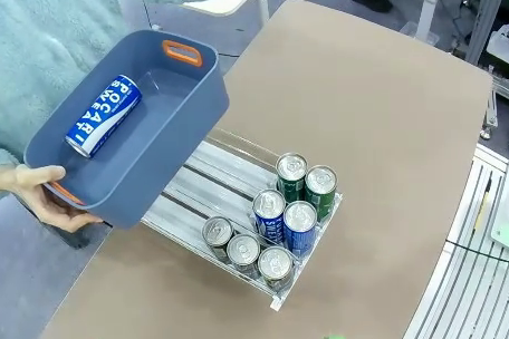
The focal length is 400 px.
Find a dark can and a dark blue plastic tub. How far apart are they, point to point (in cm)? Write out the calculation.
Dark can: at (270, 204), depth ≈ 61.9 cm
Dark blue plastic tub: at (175, 73), depth ≈ 67.2 cm
Offset across the image ≈ 28.1 cm
Depth offset = 67.2 - 61.9 = 5.3 cm
Total distance = sqrt(offset across the image^2 + depth offset^2) = sqrt(28.1^2 + 5.3^2) = 28.6 cm
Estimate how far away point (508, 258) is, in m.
0.760
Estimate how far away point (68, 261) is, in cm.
182.3
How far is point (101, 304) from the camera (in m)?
0.759
